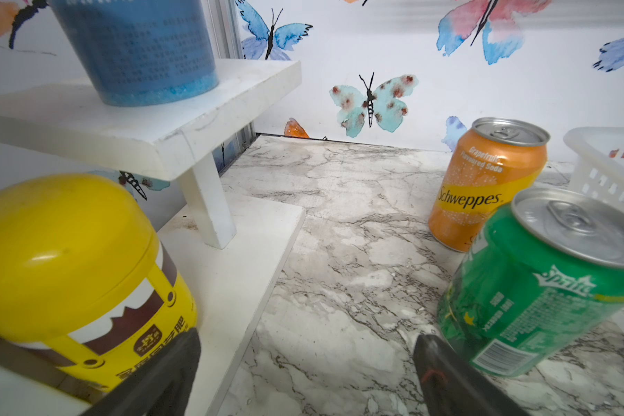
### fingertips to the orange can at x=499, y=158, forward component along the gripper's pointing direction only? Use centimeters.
11.9 centimeters

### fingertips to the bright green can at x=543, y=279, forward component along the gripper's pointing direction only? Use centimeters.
2.2 centimeters

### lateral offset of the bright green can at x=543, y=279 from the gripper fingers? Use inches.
right by 4.4 inches

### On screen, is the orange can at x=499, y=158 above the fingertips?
yes

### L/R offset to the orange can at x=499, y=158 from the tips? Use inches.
right by 6.0 inches

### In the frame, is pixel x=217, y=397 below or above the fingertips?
below

